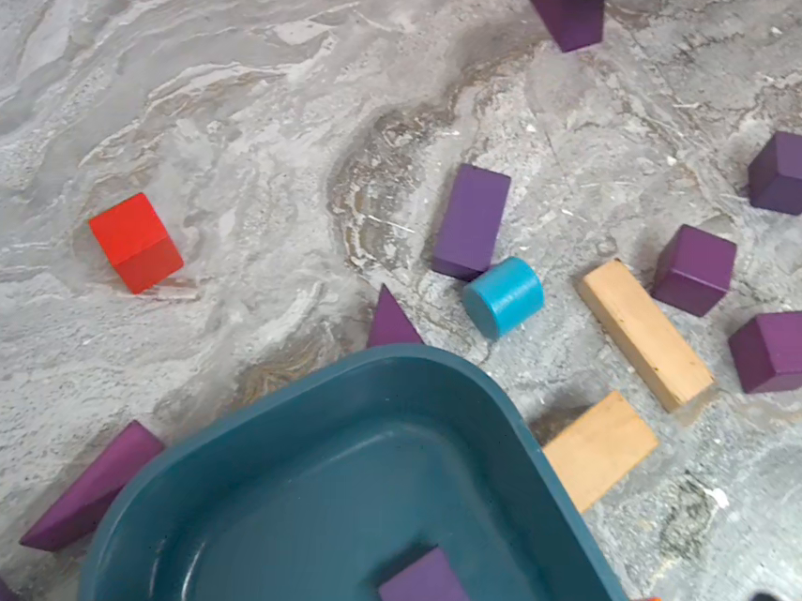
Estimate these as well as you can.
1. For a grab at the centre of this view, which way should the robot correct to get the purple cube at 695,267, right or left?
right
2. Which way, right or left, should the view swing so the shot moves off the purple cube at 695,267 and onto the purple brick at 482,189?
left
